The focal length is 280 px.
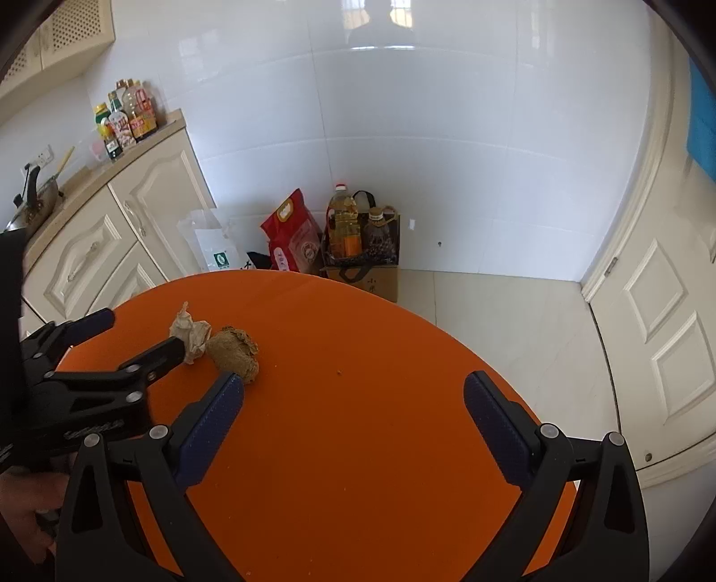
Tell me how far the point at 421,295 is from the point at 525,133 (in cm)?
75.6

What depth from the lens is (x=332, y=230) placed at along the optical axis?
93.5cm

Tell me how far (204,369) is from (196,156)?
3.469ft

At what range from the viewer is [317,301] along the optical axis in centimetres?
21.8

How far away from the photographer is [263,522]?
0.369ft

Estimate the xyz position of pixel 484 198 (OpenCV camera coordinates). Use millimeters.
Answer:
(482, -352, 878)

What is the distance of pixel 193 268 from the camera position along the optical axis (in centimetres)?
97.4

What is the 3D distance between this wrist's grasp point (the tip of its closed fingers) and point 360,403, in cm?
4.4

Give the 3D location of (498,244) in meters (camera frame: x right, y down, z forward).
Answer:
(0.608, -0.211, 1.018)

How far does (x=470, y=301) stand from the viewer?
1.07 m

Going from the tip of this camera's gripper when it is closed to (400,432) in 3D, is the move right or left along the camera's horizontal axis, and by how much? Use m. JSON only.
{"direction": "right", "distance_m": 0.027}

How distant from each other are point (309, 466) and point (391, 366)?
8.2 centimetres

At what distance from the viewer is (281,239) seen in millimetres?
912

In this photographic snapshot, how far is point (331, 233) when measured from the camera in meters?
0.94

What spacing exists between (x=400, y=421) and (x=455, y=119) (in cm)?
87.1

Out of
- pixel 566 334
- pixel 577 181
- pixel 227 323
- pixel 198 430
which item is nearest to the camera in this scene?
pixel 198 430

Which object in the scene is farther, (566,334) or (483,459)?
(566,334)

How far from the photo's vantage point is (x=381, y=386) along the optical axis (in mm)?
167

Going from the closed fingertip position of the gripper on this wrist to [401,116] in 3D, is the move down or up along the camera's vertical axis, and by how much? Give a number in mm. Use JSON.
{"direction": "up", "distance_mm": 589}

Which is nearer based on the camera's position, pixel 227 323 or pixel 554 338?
pixel 227 323

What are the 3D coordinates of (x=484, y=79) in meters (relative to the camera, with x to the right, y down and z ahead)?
(0.392, -0.641, 0.557)

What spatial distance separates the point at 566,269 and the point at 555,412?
2.265 feet

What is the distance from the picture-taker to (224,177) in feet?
3.12

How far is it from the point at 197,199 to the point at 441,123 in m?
0.94

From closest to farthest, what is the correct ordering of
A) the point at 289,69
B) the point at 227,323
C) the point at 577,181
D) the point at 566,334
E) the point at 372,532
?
the point at 372,532
the point at 227,323
the point at 289,69
the point at 577,181
the point at 566,334

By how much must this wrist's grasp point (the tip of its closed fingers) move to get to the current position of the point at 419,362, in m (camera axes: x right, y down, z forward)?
(0.044, 0.008, 0.046)

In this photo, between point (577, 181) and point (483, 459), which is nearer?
point (483, 459)
